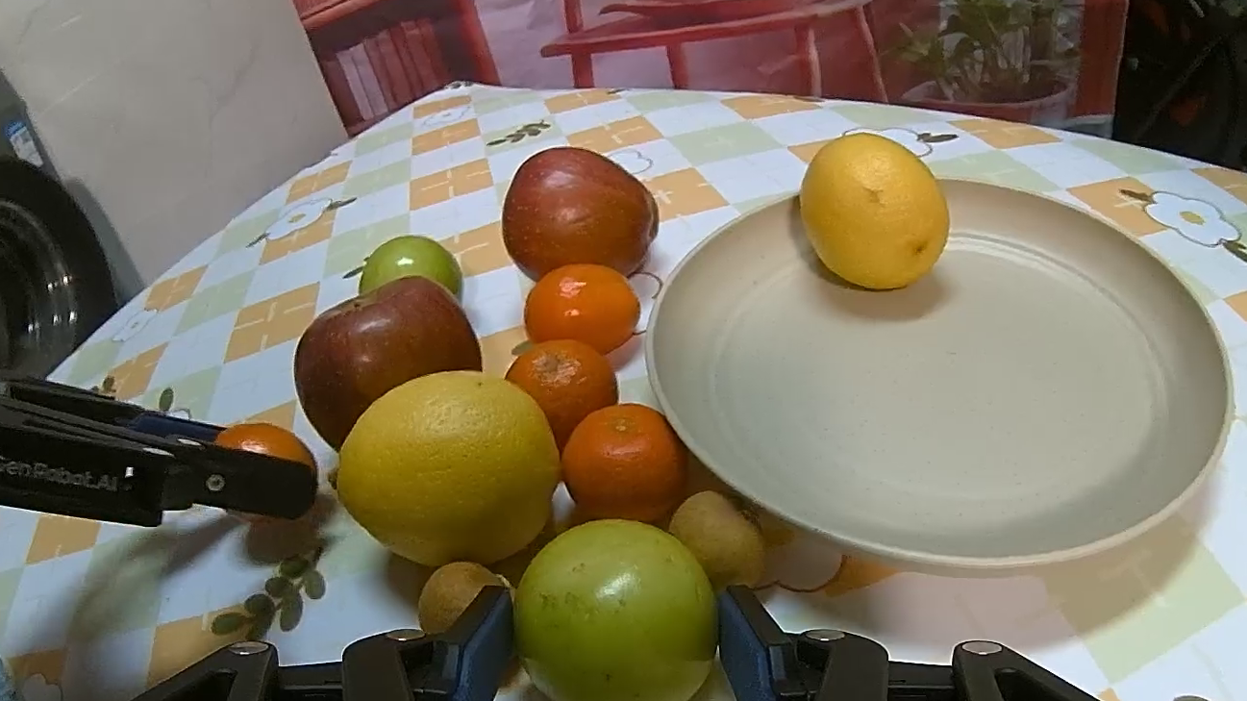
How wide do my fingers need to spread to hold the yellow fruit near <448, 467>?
roughly 6.1 cm
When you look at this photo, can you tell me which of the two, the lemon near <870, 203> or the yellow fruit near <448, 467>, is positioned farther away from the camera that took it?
the lemon
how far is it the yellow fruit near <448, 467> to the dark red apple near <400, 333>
roughly 6.4 cm
